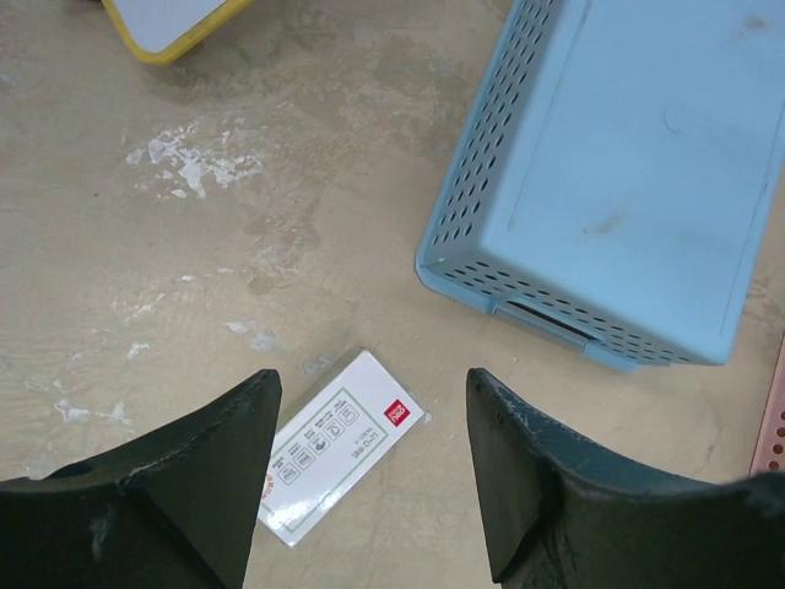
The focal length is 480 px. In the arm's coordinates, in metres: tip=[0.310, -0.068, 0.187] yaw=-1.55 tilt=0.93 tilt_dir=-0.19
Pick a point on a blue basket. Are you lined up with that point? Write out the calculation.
Blue basket: pixel (601, 214)
Going straight down, the gripper lands at: (313, 355)
Error right in the picture: about 0.156 m
Error up in the picture: about 0.084 m
Picture right, in the arm's axes = (cos(yaw), sin(yaw)) = (cos(-1.55), sin(-1.55)) = (0.021, -1.000)
Picture up, in the arm's axes = (-sin(yaw), cos(yaw)) = (1.000, 0.021)
Move = error right * picture right + error up * picture up = 0.156 * (0.021, -1.000) + 0.084 * (1.000, 0.021) = (0.087, -0.154) m
Target = tip + move = (0.310, -0.068) + (0.087, -0.154) = (0.397, -0.222) m
Distance to move = sqrt(0.087^2 + (-0.154)^2) = 0.177 m
Lined up (within 0.02 m)? 0.177 >= 0.02, so no
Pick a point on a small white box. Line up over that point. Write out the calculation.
Small white box: pixel (363, 411)
Going straight down, the gripper lands at: (313, 355)
Error right in the picture: about 0.026 m
Error up in the picture: about -0.033 m
Picture right, in the arm's axes = (cos(yaw), sin(yaw)) = (cos(-1.55), sin(-1.55)) = (0.021, -1.000)
Picture up, in the arm's axes = (-sin(yaw), cos(yaw)) = (1.000, 0.021)
Move = error right * picture right + error up * picture up = 0.026 * (0.021, -1.000) + (-0.033) * (1.000, 0.021) = (-0.032, -0.027) m
Target = tip + move = (0.310, -0.068) + (-0.032, -0.027) = (0.278, -0.095) m
Distance to move = sqrt((-0.032)^2 + (-0.027)^2) = 0.042 m
Lined up to begin with (within 0.02 m)? 0.042 >= 0.02, so no
